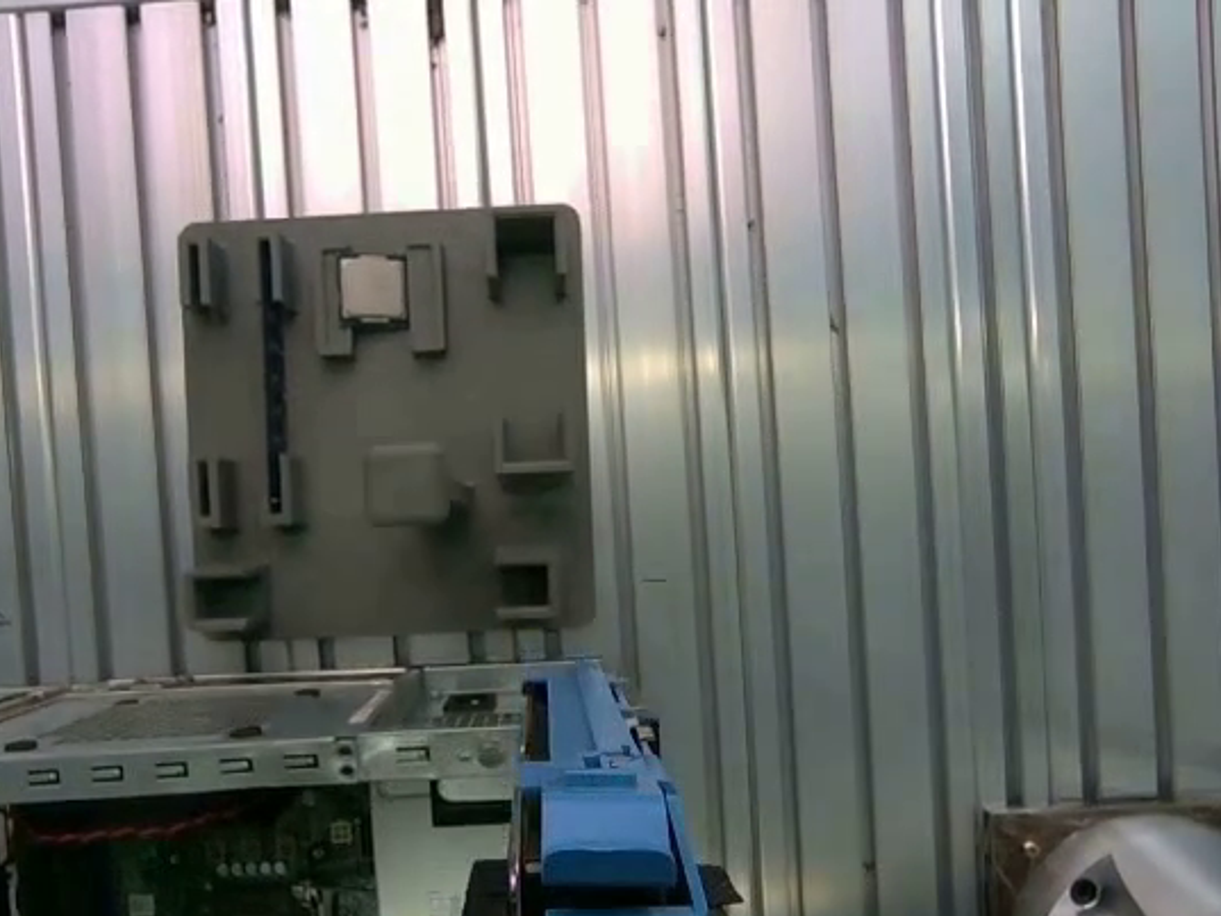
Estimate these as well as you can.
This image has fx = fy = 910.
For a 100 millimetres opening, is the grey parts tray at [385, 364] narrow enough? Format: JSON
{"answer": false}
